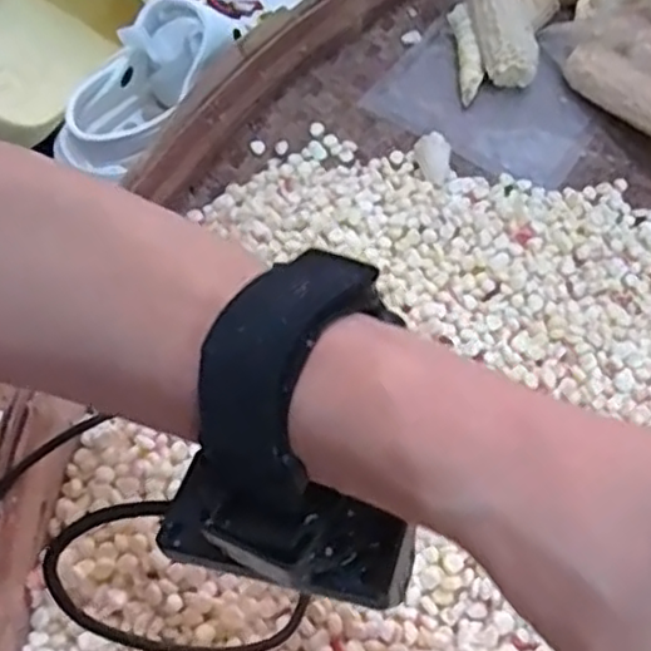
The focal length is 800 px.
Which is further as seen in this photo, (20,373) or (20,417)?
(20,417)

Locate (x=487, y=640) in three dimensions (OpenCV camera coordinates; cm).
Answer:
(7.5, 14.6, 36.2)

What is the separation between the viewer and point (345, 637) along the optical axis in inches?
14.17

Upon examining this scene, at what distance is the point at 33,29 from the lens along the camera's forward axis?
0.564 metres

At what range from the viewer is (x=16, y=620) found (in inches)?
13.93

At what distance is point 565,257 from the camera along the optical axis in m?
0.508

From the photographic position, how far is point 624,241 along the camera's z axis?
520mm

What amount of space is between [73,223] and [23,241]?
0.042ft

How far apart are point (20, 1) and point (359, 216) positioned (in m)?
0.273

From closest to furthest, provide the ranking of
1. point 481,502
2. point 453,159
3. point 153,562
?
point 481,502, point 153,562, point 453,159

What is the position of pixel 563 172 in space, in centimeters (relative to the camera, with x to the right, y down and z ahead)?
(17.1, -10.9, 57.1)

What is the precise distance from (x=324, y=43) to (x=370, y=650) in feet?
1.425

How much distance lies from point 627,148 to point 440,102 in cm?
14.1

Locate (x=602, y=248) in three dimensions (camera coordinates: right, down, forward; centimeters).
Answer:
(18.0, -5.0, 51.4)

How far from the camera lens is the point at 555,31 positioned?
60.7cm

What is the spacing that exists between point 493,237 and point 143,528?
279 millimetres

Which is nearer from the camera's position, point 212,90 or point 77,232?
point 77,232

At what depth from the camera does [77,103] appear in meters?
0.543

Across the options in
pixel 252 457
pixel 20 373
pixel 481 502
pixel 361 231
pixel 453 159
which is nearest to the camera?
pixel 481 502

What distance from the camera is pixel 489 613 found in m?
0.369

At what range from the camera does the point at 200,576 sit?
0.380 metres

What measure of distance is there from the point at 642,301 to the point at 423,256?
140mm

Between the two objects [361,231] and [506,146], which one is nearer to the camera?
[361,231]
